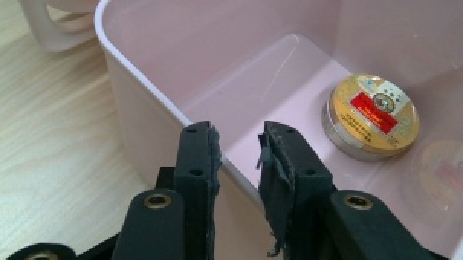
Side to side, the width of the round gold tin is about 6.8 centimetres.
